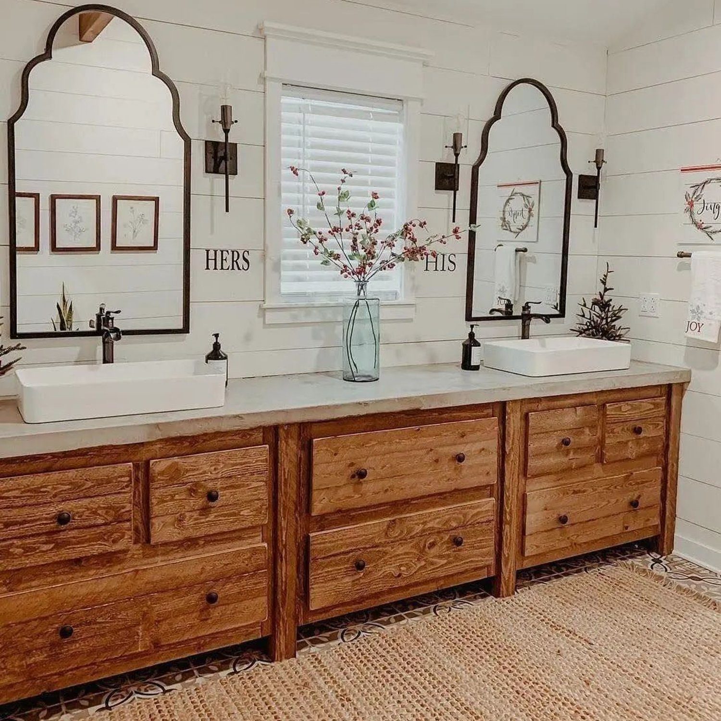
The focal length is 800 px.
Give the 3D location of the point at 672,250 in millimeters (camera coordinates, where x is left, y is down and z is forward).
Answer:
(-1346, -476, 3443)

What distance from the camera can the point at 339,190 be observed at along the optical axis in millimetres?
3078

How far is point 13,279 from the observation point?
8.27 feet

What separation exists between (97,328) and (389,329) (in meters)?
1.17

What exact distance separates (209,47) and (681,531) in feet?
9.01

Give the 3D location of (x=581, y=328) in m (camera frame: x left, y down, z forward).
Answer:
(-1.04, -0.15, 3.76)

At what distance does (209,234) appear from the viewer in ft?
9.32

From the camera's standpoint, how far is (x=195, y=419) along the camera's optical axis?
229 centimetres

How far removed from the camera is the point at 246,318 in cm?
295

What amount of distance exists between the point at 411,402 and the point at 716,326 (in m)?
1.39

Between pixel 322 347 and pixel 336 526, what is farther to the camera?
pixel 322 347

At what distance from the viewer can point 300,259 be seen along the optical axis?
3.04 metres

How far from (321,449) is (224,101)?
1.25 m

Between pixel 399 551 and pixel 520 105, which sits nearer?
pixel 399 551

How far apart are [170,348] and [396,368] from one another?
0.92 meters

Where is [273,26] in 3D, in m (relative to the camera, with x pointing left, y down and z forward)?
(0.31, -1.18, 2.83)

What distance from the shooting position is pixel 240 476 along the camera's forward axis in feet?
7.92

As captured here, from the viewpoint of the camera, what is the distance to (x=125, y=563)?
2.27m

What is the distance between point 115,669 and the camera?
2.30 meters

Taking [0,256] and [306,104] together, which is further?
[306,104]

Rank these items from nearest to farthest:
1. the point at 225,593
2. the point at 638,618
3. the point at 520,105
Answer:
the point at 225,593 → the point at 638,618 → the point at 520,105

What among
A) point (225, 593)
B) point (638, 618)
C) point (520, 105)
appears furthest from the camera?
point (520, 105)

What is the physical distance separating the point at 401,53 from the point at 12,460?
2073 millimetres
